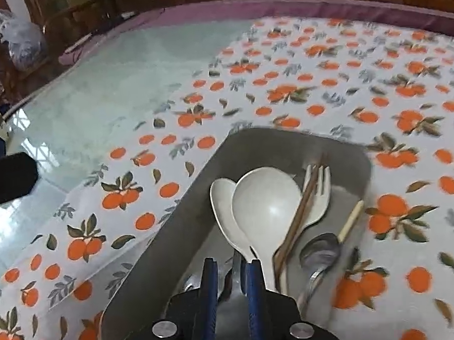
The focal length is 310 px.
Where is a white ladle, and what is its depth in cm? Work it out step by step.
Position in the image: (267, 196)
Edge pixels: (234, 218), (287, 233)
Size in pixels = sqrt((287 - 234)^2 + (233 - 218)^2) = 55 px
Physical size: about 4.1 cm
Depth = focal length * physical size / size in pixels = 310 * 4.1 / 55 = 23.1 cm
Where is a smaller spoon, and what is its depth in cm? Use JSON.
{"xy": [321, 253], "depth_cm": 22.6}
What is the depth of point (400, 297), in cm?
18.9
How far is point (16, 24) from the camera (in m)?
1.341
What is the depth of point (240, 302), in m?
0.213
